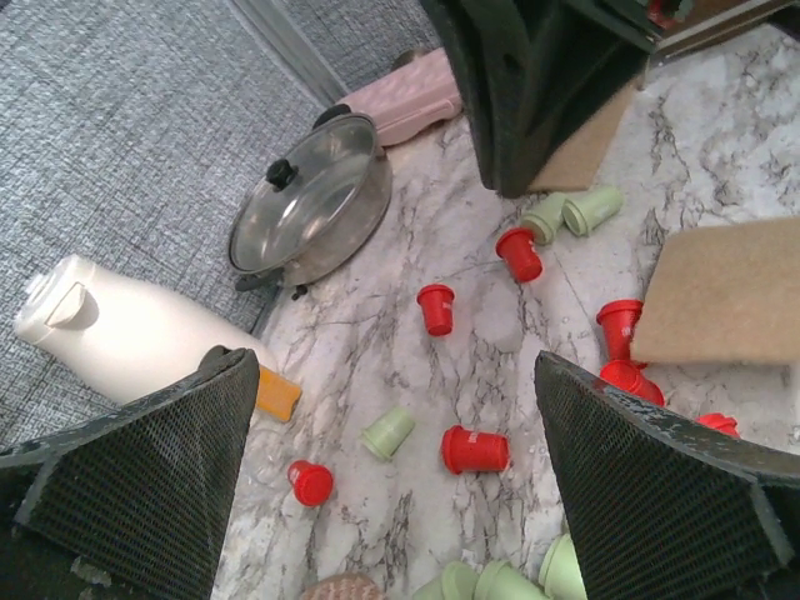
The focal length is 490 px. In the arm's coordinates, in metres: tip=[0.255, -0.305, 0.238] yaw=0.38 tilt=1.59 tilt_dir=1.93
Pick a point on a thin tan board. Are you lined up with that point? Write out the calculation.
Thin tan board: at (723, 293)
Spot straight below the gripper: (614, 538)
Gap right in the image ~ 0.110 m
Gap up in the image ~ 0.106 m
Image right, in the arm's axes = (cos(yaw), sin(yaw)) = (cos(0.38), sin(0.38)) = (0.929, 0.371)
Image up, in the arm's axes = (-sin(yaw), cos(yaw)) = (-0.371, 0.929)
Move = gap right * image right + gap up * image up = 0.110 * (0.929, 0.371) + 0.106 * (-0.371, 0.929) = (0.063, 0.139) m
Target = tip + move = (0.255, -0.305) + (0.063, 0.139) = (0.318, -0.166) m
Distance to move = sqrt(0.063**2 + 0.139**2) = 0.153 m
Lined up (within 0.02 m)? 0.153 >= 0.02, so no
